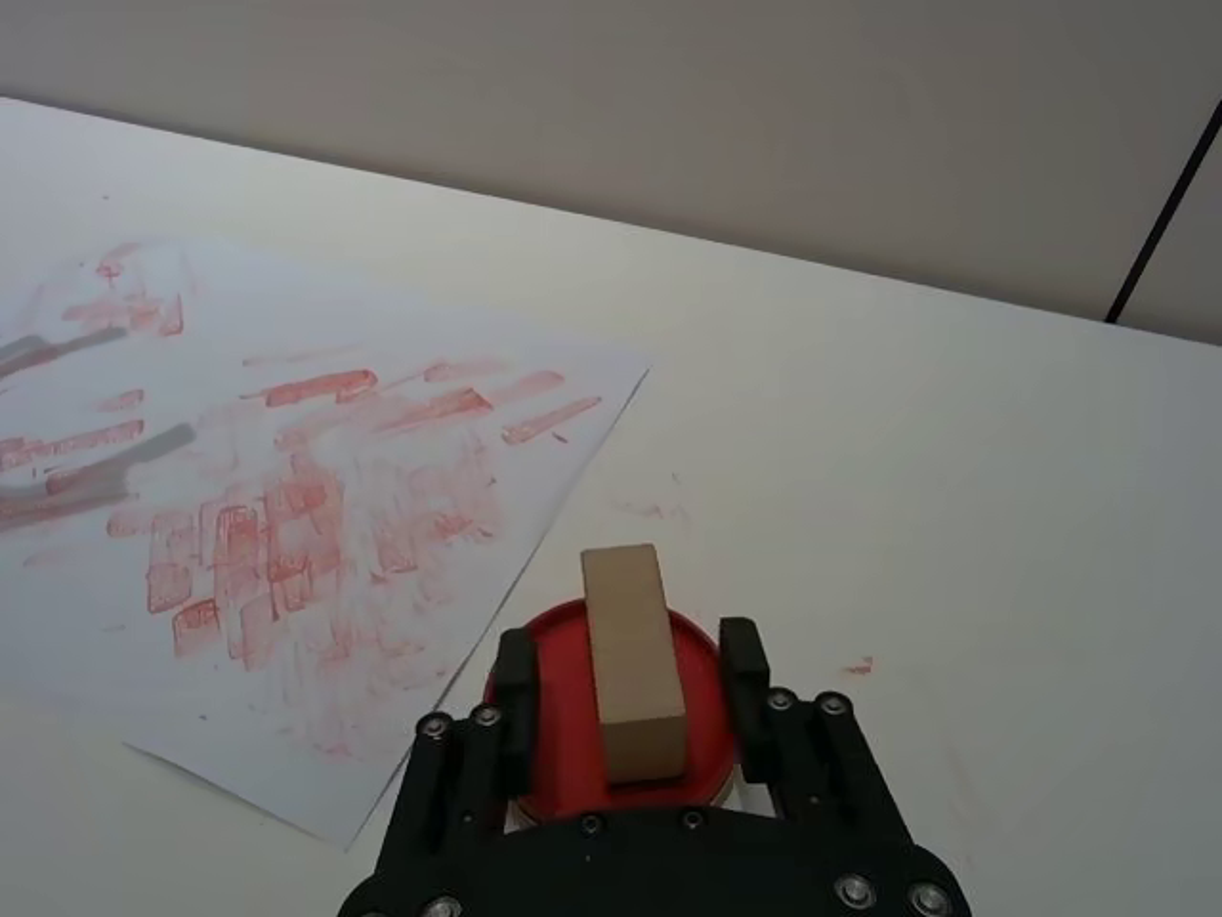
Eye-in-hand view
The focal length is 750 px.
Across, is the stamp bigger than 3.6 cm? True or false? false
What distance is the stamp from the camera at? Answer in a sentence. The distance between the camera and the stamp comes out to 15.4 cm.
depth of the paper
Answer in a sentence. Seen from the camera, the paper lies at a depth of 24.7 cm.
